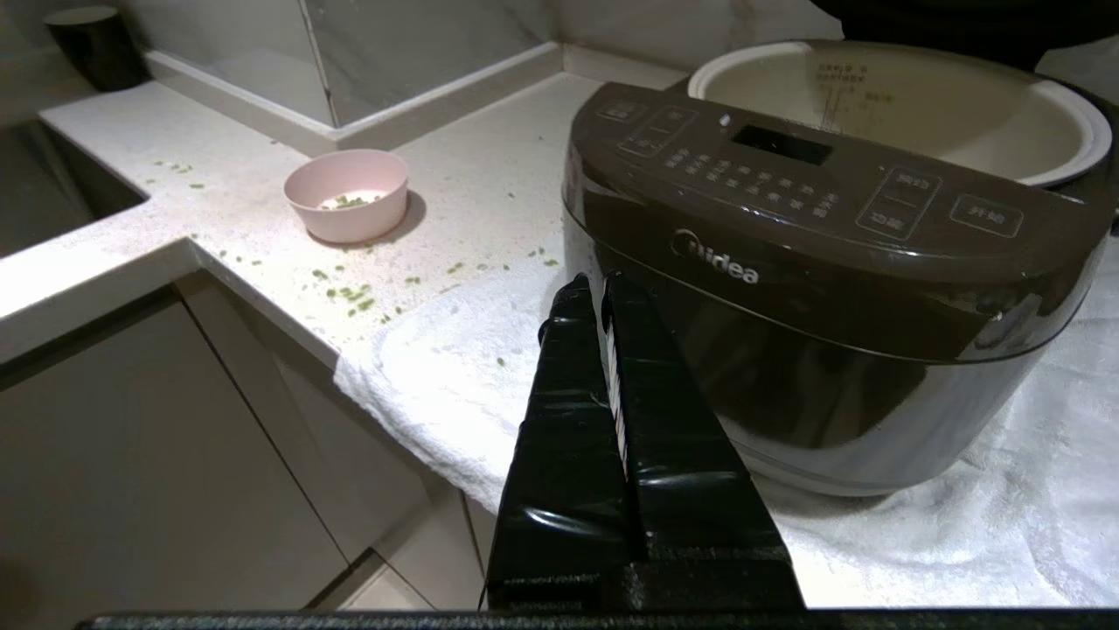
Which way, left or right, should the bowl at [347, 189] be dragged across the image to reach the rice cooker at [849, 202]?
Answer:
right
Is the bowl at [347, 189] broader than 30 centimeters?
Answer:
no
The bowl at [347, 189] is staying where it is; to get the rice cooker at [849, 202] there, must it go farther from the camera or closer to it?
Answer:
farther
